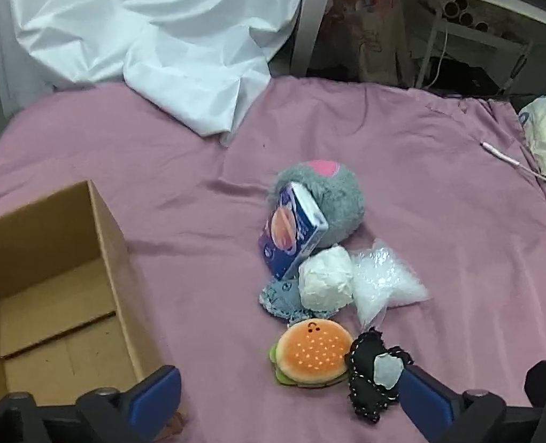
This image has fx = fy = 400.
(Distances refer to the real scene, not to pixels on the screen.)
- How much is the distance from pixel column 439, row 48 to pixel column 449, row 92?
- 5.1 in.
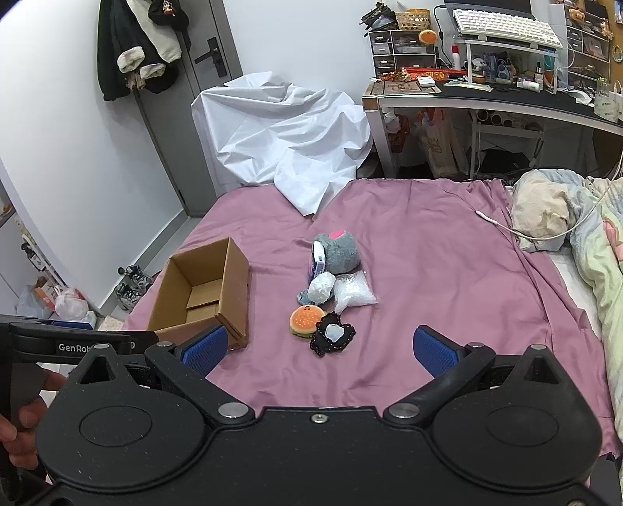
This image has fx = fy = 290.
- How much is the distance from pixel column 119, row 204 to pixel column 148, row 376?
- 67.0 in.
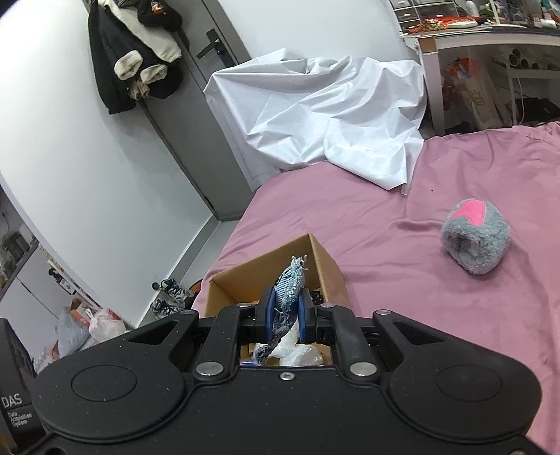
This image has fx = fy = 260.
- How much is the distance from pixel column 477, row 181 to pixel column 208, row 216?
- 63.1 in.
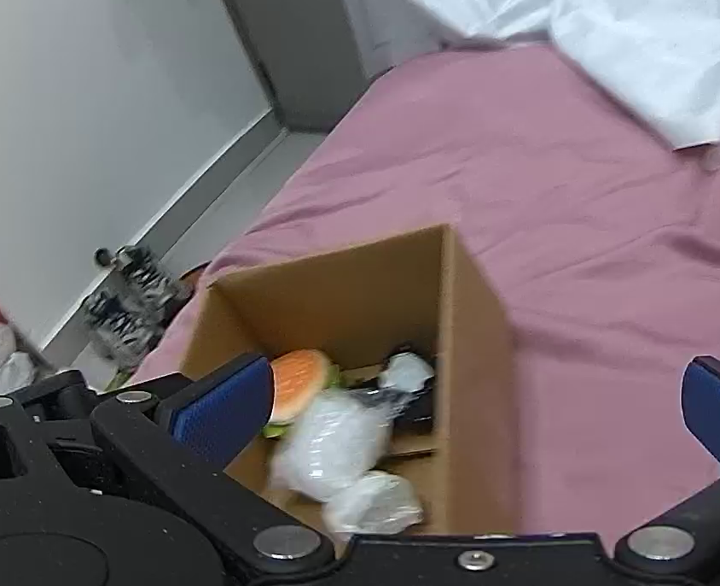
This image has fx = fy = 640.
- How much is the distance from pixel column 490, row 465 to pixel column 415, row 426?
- 3.6 in.
